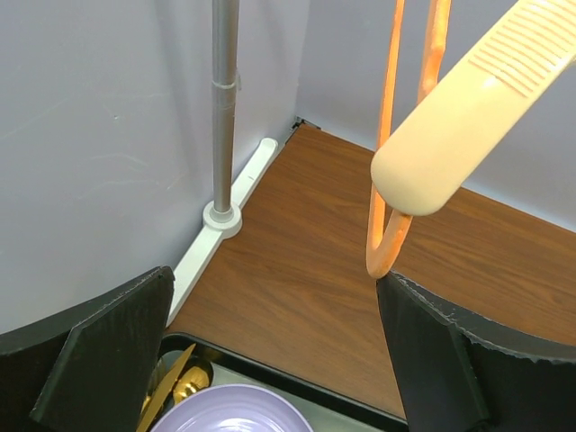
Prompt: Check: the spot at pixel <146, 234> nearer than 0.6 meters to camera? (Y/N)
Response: Y

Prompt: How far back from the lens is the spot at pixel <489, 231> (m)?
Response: 0.591 meters

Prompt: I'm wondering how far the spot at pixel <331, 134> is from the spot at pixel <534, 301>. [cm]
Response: 44.4 centimeters

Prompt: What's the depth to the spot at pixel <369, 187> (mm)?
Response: 623 millimeters

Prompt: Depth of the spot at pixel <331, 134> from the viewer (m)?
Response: 0.695 meters

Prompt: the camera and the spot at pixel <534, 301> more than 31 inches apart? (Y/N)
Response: N

